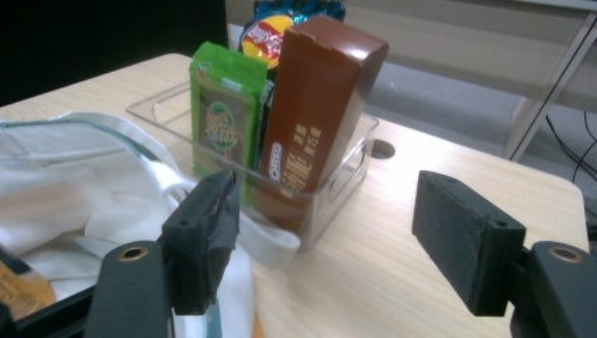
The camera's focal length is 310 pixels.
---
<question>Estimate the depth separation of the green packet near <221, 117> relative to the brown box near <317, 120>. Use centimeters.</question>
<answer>10.1</answer>
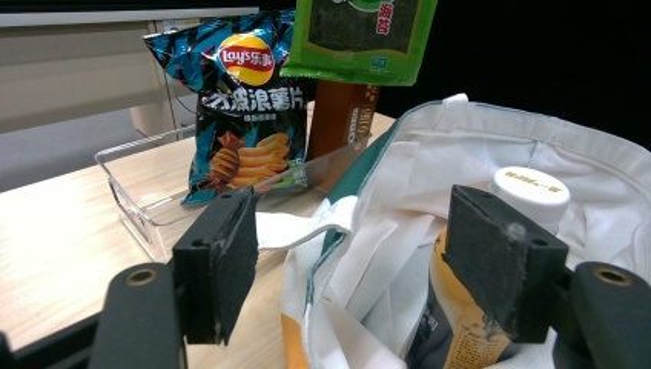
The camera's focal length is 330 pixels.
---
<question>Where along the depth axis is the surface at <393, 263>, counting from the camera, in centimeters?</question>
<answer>30.8</answer>
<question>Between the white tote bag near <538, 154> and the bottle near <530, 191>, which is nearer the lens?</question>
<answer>bottle</answer>
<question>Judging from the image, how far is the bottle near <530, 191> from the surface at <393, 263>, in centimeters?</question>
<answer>18.9</answer>
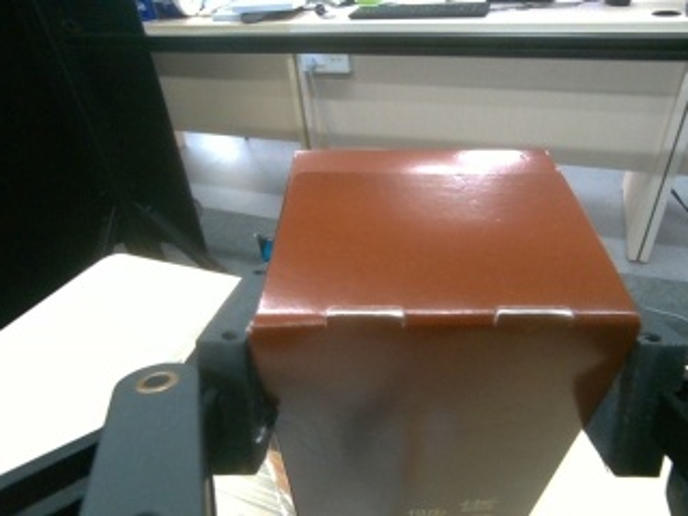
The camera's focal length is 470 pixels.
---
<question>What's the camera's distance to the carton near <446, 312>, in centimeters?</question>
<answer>6.5</answer>
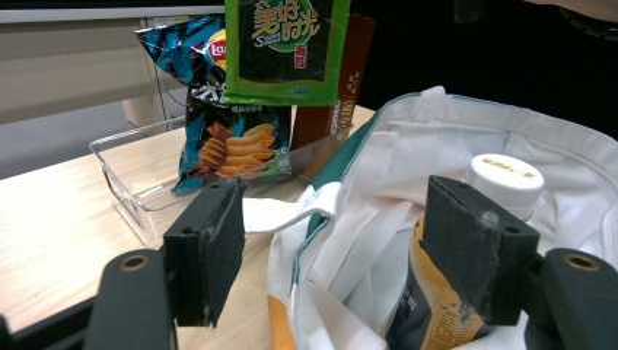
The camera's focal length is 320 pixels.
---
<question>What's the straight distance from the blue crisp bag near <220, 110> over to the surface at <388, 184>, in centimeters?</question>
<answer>18.9</answer>
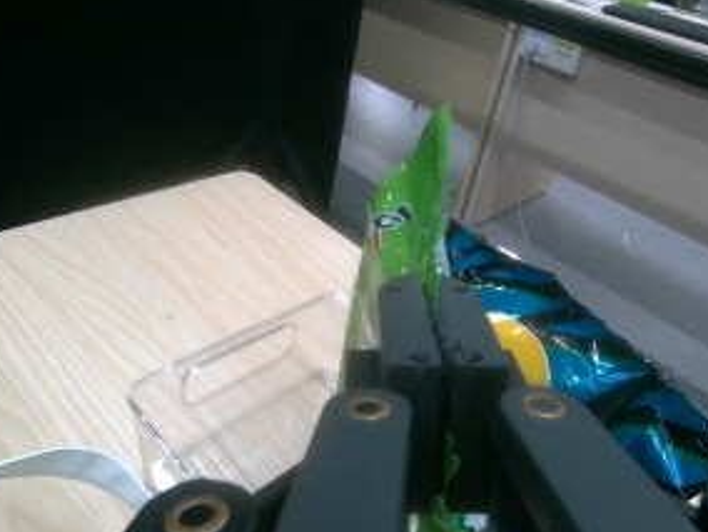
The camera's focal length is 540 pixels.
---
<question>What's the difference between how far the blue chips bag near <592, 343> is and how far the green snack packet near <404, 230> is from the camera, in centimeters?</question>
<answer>5.6</answer>
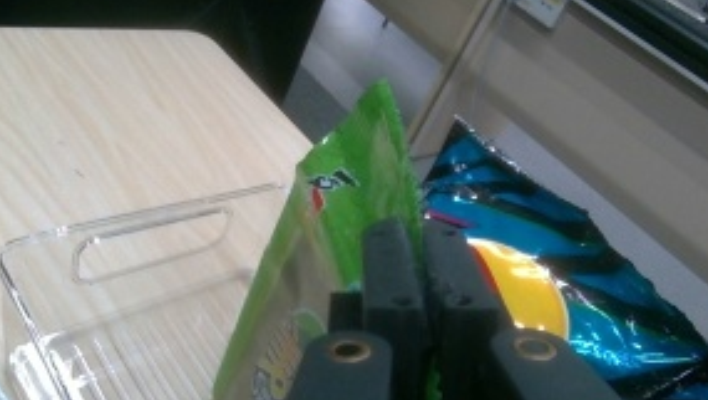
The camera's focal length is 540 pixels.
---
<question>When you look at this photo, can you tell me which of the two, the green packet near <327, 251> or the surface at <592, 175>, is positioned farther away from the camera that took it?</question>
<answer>surface at <592, 175></answer>
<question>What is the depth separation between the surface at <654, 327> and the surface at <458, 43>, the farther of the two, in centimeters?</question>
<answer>137.9</answer>
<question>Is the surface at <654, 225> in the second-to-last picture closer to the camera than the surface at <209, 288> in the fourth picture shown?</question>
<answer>No.</answer>
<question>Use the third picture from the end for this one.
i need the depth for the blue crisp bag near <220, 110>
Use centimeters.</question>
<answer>32.7</answer>
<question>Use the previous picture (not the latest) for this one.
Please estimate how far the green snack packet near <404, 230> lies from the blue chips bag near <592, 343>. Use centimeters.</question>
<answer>10.2</answer>
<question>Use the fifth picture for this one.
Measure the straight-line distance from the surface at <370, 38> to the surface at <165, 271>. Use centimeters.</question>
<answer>148.8</answer>
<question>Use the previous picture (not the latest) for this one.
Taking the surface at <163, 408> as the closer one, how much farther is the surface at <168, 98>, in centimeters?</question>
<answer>98.0</answer>
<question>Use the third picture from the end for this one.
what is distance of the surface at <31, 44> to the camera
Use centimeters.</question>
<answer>116.2</answer>
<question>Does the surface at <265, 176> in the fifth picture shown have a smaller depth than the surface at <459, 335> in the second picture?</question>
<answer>No.</answer>
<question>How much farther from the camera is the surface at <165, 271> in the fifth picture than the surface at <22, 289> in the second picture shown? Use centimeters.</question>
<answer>21.0</answer>
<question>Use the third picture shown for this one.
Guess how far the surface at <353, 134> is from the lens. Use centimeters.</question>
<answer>162.4</answer>
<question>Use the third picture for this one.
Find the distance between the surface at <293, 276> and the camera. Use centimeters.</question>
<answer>7.3</answer>
